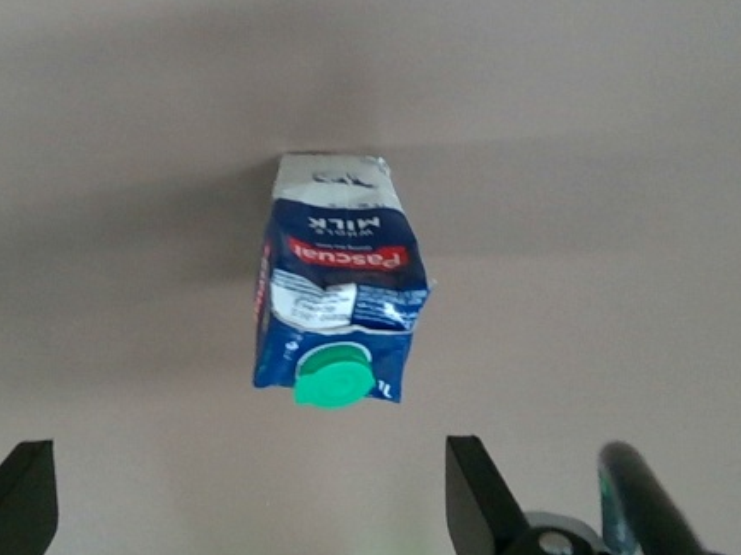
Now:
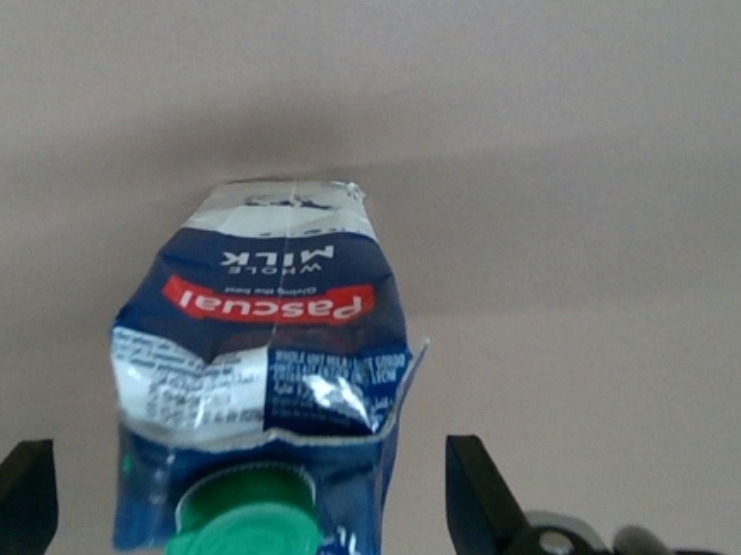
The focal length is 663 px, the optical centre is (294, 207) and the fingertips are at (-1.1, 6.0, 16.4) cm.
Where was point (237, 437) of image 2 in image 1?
[337, 328]
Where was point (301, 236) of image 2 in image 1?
[356, 208]
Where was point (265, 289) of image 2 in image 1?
[340, 245]
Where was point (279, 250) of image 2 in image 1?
[343, 217]
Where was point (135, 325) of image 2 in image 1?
[285, 268]
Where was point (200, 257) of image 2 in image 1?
[295, 220]
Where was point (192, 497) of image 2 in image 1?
[309, 357]
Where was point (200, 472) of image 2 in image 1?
[315, 344]
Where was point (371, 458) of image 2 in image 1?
[403, 342]
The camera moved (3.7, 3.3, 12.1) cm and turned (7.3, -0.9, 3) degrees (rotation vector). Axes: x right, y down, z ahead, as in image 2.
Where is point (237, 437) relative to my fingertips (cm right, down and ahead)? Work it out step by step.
In image 1: (337, 328)
Lens distortion: small
Corrected for the turn = (337, 328) rotated by (-7.3, 0.9, -3) degrees = (358, 415)
Parallax in x = 358 - 237 = 121 px
Pixels from centre = 358 - 294 = 64 px
Depth = (focal length * move right - pixels from centre * move ahead) / parallax = (663 * 3.7 - 64 * 12.1) / 121 = (2453.1 - 774.4) / 121 = 1678.7 / 121 = 13.9 cm
Right of the camera = (x - centre x) * depth / focal length = (237 - 294) * 13.9 / 663 = -1.2 cm
Down from the camera = (y - centre y) * depth / focal length = (437 - 207) * 13.9 / 663 = 4.8 cm
From the fingertips = (right, down, depth) - fingertips = (-1.2, 4.8, 13.9) - (-1.1, 6.0, 16.4) = (-0.1, -1.2, -2.5) cm
Between the fingers? maybe
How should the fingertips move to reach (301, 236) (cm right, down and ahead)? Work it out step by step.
In image 1: (356, 208)
Lens distortion: small
Corrected for the turn = (356, 208) rotated by (-7.3, 0.9, -3) degrees = (369, 289)
Parallax in x = 369 - 301 = 68 px
Pixels from centre = 369 - 294 = 75 px
Depth = (focal length * move right - pixels from centre * move ahead) / parallax = (663 * 3.7 - 75 * 12.1) / 68 = (2453.1 - 907.5) / 68 = 1545.6 / 68 = 22.7 cm
Right of the camera = (x - centre x) * depth / focal length = (301 - 294) * 22.7 / 663 = 0.2 cm
Down from the camera = (y - centre y) * depth / focal length = (236 - 207) * 22.7 / 663 = 1.0 cm
From the fingertips = (right, down, depth) - fingertips = (0.2, 1.0, 22.7) - (-1.1, 6.0, 16.4) = (1.3, -5.0, 6.3) cm
Between the fingers? no
